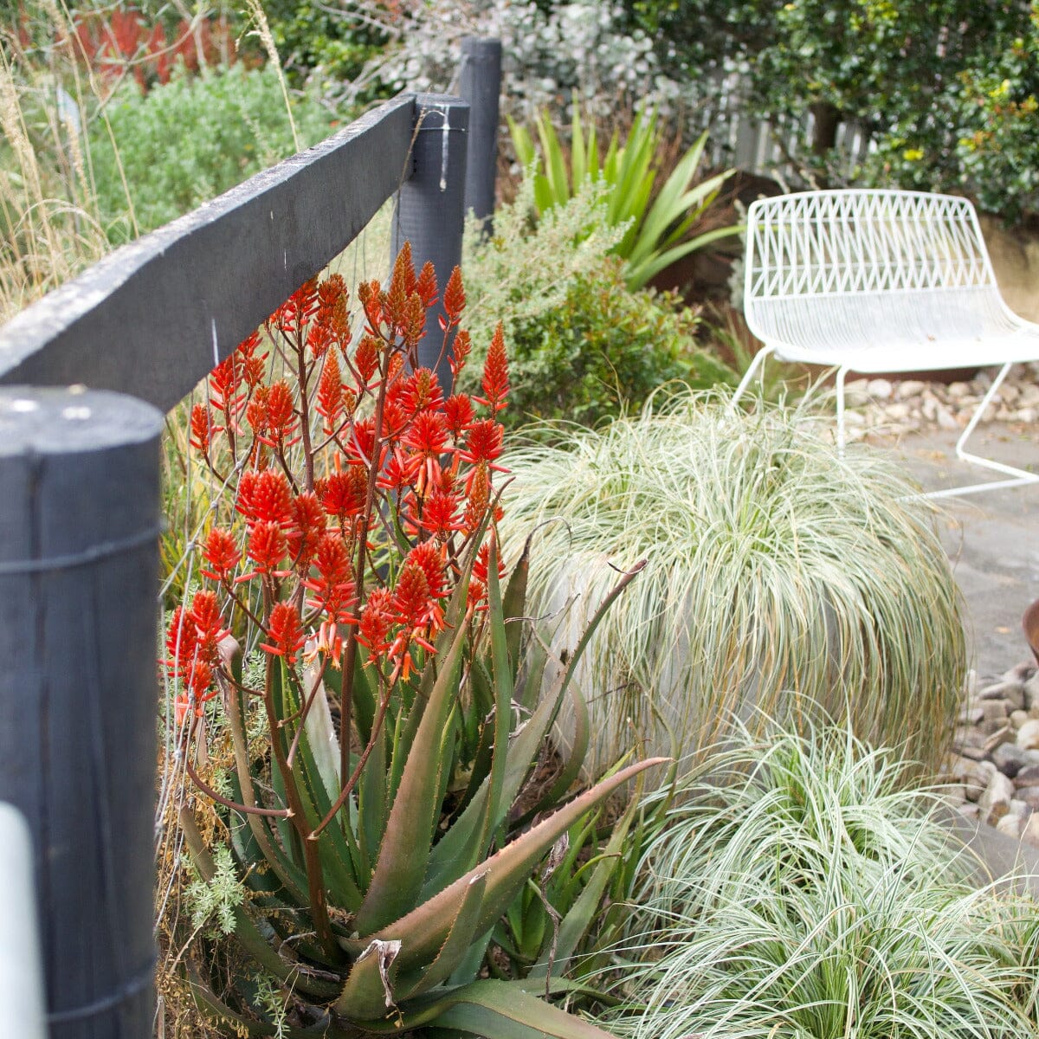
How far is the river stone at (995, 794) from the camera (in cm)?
264.5
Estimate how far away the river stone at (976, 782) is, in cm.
274.2
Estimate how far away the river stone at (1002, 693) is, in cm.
317.4
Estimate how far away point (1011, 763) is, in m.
2.852
